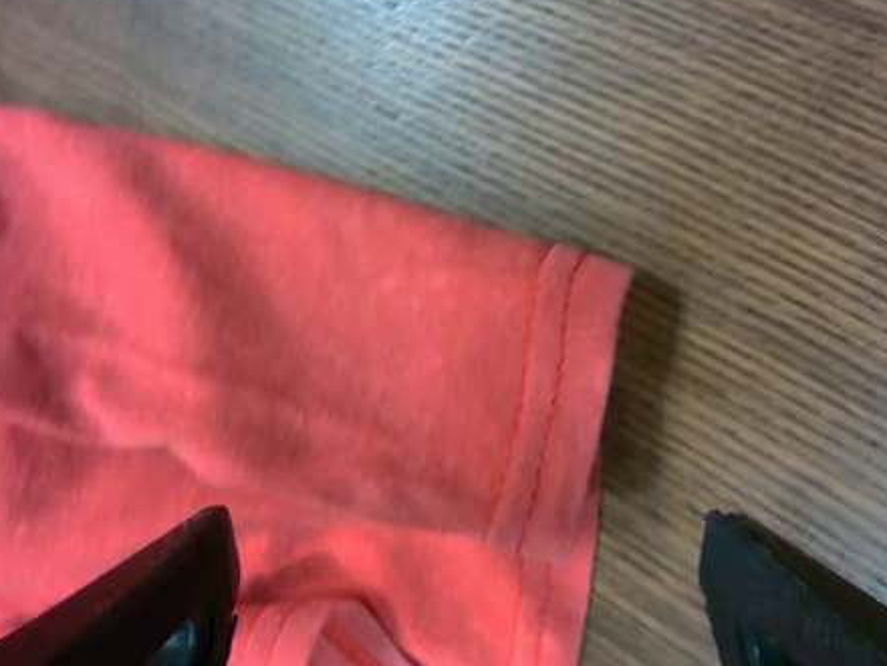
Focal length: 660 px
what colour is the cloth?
The cloth is a pinkish red.
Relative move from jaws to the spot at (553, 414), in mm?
13 millimeters to the right, 3 millimeters up, 27 millimeters forward
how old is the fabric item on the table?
can't tell from the photo
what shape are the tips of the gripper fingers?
rounded
